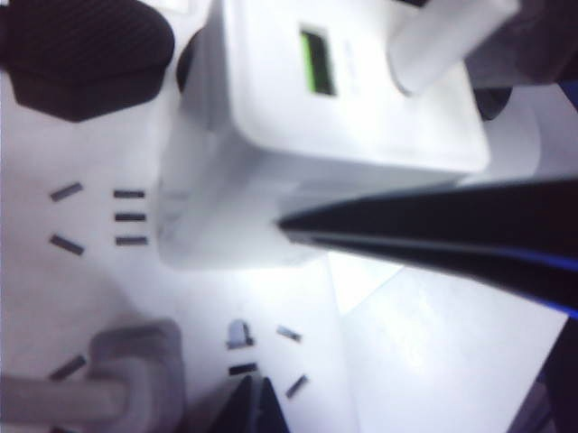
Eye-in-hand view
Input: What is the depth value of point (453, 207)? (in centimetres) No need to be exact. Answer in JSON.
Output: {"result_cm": 6}
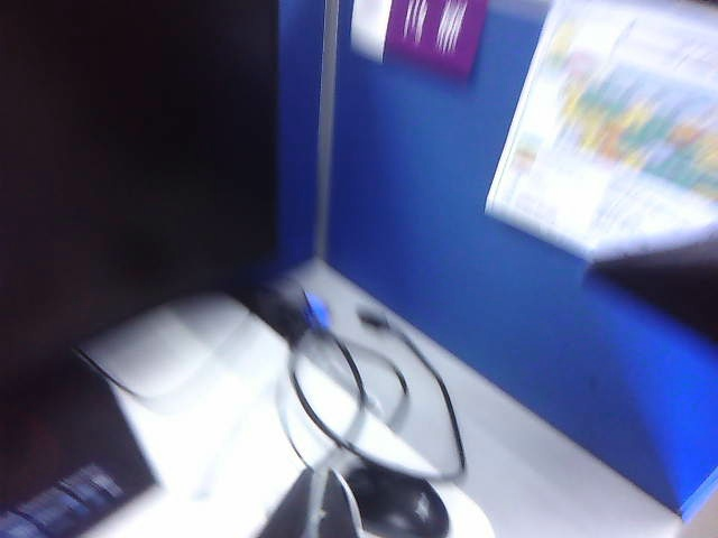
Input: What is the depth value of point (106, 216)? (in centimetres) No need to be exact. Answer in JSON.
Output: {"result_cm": 38}
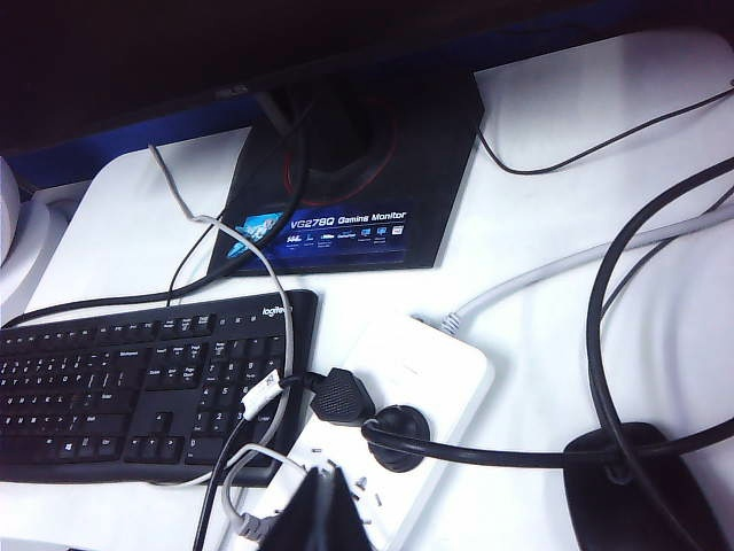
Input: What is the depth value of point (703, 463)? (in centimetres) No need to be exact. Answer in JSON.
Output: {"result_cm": 26}
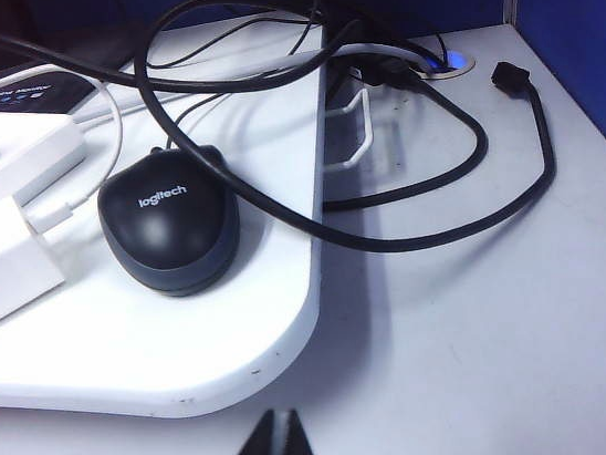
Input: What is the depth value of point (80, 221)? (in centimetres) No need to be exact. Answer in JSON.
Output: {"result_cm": 28}
